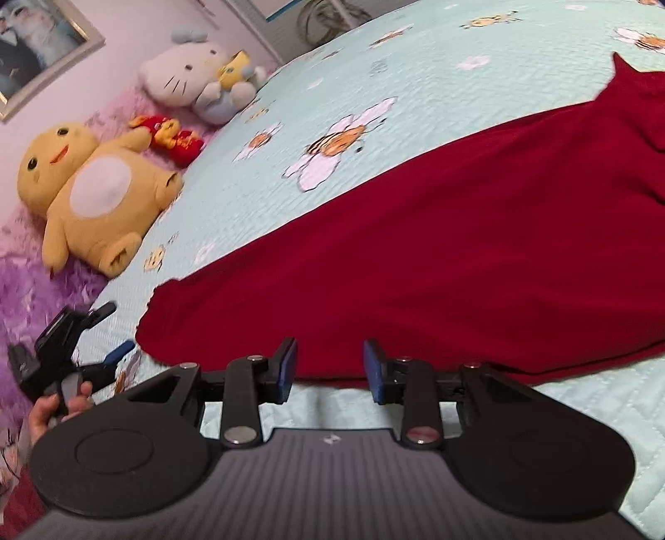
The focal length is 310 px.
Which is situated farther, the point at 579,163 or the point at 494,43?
the point at 494,43

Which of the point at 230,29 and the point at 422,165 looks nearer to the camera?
the point at 422,165

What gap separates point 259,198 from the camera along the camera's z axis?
1.469 ft

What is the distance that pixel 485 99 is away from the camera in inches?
11.26

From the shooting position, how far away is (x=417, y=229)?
0.22 m

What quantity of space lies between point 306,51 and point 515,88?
2.50 metres

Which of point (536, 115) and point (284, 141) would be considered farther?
point (284, 141)

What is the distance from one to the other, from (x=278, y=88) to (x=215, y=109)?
386 mm

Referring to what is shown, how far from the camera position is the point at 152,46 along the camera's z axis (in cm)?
125.7

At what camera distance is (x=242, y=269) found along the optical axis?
33.4 cm

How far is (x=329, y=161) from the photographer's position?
15.36 inches

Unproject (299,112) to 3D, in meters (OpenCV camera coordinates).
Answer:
(-0.081, -0.367, 0.630)

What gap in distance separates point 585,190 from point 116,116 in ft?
5.18

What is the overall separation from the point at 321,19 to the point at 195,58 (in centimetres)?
133.4

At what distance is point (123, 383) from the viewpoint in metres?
0.38

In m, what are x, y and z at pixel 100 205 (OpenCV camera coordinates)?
(-0.720, -0.210, 0.730)

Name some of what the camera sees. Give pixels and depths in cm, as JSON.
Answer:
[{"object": "quilted bed", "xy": [416, 75], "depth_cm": 42.5}]

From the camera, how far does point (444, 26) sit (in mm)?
537
